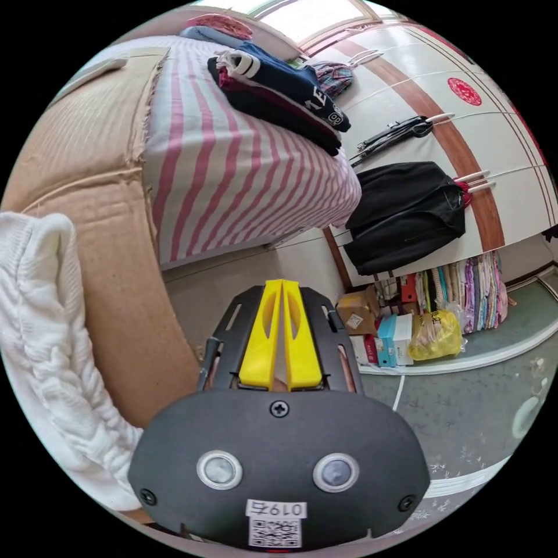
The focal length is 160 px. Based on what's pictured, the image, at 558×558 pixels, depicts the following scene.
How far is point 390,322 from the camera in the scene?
3.995 ft

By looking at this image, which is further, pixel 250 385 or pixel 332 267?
pixel 332 267

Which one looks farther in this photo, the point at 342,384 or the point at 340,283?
the point at 340,283

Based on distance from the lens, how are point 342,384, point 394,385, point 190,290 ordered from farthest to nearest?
point 394,385 > point 190,290 > point 342,384

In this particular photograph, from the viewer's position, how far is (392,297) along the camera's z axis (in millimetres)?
1368

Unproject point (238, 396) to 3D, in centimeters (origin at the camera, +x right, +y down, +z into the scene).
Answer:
(-1.5, 3.9, 4.7)

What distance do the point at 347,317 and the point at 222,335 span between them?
135.5 centimetres

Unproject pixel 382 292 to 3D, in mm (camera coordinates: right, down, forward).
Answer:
(973, 95, 1404)

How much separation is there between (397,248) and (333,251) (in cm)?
59.0

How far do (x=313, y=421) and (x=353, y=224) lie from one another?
50.39 inches

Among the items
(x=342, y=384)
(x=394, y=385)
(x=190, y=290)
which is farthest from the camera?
(x=394, y=385)

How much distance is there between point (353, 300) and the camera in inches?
49.53

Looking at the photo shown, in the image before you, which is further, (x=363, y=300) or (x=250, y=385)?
(x=363, y=300)

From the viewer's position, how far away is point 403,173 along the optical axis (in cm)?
81.4

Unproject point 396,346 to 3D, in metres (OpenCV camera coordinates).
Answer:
(0.905, 0.508, 1.045)

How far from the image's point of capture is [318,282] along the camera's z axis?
1.277 meters

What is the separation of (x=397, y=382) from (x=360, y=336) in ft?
1.805

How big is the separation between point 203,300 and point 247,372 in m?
0.752

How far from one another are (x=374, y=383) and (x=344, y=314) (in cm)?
71.4

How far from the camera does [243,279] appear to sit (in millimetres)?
879

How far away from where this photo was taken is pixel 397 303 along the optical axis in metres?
1.318

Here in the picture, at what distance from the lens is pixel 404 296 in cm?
125.6

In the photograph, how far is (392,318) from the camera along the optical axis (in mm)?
1255
